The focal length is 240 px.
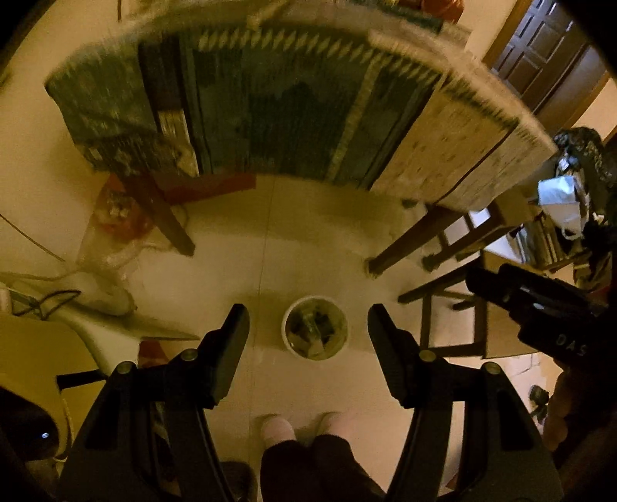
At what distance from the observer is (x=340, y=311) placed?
606 mm

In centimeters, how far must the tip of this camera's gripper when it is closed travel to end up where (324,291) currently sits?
66.4

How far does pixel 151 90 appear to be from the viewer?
17.0 cm

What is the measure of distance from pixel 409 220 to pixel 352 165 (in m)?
0.771

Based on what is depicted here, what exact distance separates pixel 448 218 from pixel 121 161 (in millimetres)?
632

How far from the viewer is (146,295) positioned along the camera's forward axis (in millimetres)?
658

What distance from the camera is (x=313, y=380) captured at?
0.669 m

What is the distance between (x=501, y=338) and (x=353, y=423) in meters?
0.546

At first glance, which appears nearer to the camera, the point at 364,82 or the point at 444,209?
the point at 364,82

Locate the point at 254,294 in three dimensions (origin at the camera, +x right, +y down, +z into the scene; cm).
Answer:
(-17.5, 14.8, 73.8)

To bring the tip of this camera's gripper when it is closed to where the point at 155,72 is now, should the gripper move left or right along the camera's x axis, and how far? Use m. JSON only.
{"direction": "left", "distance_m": 0.155}

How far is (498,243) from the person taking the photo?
1052 millimetres

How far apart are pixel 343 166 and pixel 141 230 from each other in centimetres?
74.7

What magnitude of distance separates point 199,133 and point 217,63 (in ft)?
0.325

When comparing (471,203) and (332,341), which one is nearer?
(471,203)

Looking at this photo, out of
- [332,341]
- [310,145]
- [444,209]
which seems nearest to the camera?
[310,145]

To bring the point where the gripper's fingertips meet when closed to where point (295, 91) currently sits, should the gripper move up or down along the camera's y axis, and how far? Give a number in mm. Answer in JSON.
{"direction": "up", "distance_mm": 190}

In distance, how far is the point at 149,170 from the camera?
0.292m

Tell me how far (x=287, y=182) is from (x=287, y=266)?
0.347 metres

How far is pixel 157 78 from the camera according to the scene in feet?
0.521

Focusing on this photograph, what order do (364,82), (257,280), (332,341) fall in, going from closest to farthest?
(364,82) < (332,341) < (257,280)

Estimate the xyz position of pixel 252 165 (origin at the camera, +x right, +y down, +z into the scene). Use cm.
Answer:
(-7.6, -11.2, 30.2)

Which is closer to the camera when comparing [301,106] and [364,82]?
[364,82]

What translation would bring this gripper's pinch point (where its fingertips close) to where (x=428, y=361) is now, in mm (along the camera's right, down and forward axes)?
(44, 6, -59)

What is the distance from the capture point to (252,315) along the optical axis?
713mm

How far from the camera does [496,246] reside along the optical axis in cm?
103.6

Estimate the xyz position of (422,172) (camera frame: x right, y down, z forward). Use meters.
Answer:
(0.162, -0.108, 0.297)
